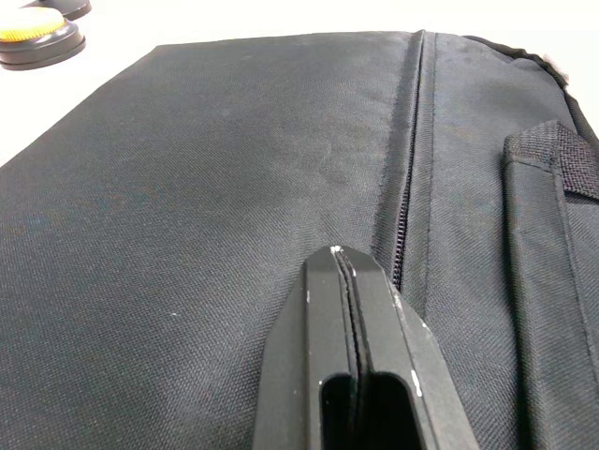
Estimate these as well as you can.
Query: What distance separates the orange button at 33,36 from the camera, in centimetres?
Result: approximately 33.5 cm
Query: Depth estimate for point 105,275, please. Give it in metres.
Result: approximately 0.105 m
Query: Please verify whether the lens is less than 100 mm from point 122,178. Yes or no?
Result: no
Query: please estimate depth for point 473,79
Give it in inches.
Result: approximately 7.6 in
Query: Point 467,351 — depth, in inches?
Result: approximately 3.4 in
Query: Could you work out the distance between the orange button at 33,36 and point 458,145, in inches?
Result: approximately 15.3 in
